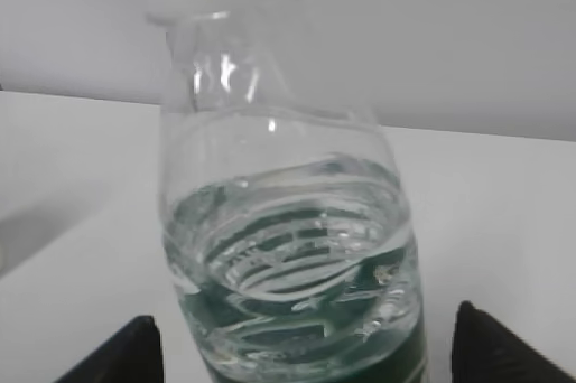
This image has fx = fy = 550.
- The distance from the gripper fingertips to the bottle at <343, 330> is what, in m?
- ~0.009 metres
